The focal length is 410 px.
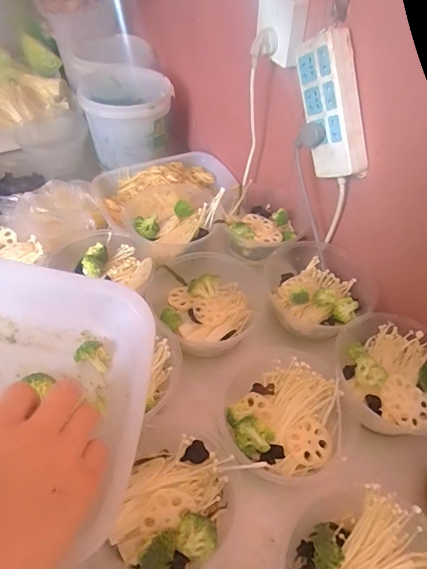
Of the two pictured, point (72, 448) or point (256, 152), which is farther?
point (256, 152)

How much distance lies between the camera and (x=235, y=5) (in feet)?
2.751

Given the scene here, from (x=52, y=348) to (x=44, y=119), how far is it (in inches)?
35.75

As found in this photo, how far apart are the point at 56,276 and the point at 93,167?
29.87 inches

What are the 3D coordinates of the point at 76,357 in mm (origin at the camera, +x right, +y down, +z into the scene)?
(-125, 67, 377)

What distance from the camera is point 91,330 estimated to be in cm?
39.6

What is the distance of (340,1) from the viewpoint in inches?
20.51

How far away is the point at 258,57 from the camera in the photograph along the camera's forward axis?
63.9 cm

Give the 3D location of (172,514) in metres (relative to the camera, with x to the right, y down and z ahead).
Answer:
(-0.042, 0.237, 0.425)

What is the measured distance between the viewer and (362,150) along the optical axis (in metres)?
0.557

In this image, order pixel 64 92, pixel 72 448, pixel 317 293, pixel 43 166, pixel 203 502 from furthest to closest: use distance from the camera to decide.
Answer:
pixel 64 92 > pixel 43 166 > pixel 317 293 > pixel 203 502 > pixel 72 448

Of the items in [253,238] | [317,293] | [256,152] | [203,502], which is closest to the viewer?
[203,502]

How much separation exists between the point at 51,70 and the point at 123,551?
132.3 cm

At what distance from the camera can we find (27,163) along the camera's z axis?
3.300ft

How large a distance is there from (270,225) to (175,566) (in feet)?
1.701

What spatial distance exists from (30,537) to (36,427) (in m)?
0.065

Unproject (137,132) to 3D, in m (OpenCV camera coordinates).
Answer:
(-0.177, -0.351, 0.954)

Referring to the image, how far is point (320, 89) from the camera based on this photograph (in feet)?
1.821

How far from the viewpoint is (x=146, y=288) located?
611mm

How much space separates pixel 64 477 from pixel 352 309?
1.536ft

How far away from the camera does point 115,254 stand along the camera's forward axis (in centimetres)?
67.0

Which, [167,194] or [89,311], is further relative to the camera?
[167,194]

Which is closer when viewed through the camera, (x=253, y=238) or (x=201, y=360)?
(x=201, y=360)
